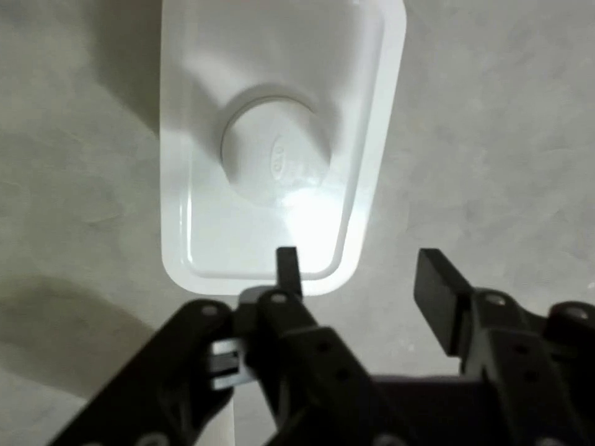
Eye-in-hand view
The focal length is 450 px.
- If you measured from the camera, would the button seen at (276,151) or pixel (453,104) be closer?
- the button seen at (276,151)
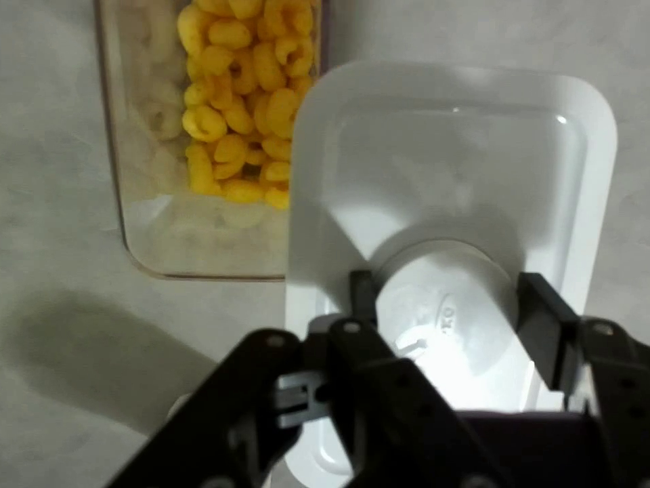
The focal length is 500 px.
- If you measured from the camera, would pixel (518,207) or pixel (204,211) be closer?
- pixel (518,207)
